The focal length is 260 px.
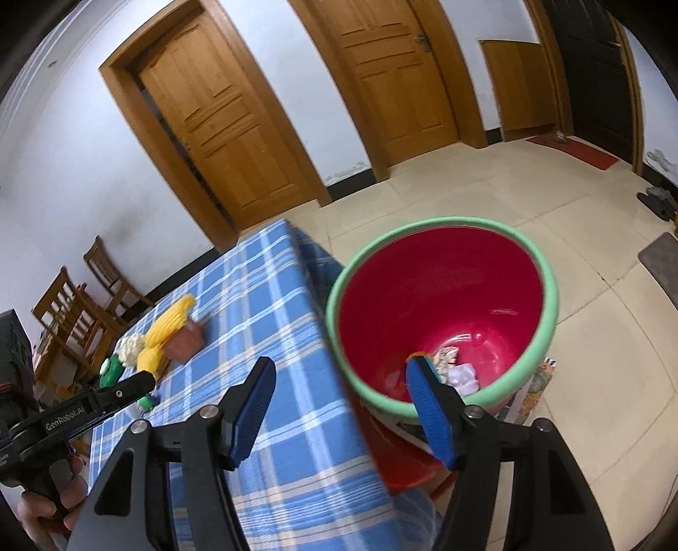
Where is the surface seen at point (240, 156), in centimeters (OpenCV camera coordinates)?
(-76.2, -106.5, 169.4)

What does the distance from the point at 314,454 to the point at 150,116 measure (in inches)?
88.93

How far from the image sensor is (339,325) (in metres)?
0.293

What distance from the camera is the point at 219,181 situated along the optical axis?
183.1 cm

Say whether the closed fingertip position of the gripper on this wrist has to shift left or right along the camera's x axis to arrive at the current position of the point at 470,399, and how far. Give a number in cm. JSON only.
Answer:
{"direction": "right", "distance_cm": 9.5}

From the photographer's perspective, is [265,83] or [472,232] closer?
[472,232]

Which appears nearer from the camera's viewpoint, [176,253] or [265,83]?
[265,83]

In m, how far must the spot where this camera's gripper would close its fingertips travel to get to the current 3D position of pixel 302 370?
0.098

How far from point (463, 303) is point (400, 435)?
0.816 ft

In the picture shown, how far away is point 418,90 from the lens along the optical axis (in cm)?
146.8

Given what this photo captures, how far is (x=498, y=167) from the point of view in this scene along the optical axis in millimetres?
1318

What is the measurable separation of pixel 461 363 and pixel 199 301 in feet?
1.528

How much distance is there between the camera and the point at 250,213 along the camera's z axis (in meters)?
2.054

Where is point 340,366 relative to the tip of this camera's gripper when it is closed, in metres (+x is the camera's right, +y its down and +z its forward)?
(0.000, 0.034, 0.118)

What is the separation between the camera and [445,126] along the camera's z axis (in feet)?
5.531

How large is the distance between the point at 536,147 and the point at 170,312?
233.2 cm

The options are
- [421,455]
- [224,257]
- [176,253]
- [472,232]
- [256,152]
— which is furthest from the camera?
[176,253]

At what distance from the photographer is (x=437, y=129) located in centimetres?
169.7

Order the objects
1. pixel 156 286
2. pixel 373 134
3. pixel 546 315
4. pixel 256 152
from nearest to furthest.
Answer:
pixel 546 315 < pixel 373 134 < pixel 256 152 < pixel 156 286

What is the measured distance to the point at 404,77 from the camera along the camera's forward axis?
1.387m

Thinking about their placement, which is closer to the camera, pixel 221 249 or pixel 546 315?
pixel 546 315

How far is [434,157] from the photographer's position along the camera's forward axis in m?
1.709

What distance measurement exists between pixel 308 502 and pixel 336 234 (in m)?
1.431

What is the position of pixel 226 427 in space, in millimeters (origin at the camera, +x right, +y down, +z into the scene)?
(-36, 42, 70)

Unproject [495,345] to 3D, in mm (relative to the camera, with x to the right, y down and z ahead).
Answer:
(268, 87, 386)

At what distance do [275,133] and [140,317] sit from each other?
85.34 inches

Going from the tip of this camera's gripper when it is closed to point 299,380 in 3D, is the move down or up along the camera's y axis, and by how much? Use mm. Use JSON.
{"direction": "down", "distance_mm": 36}
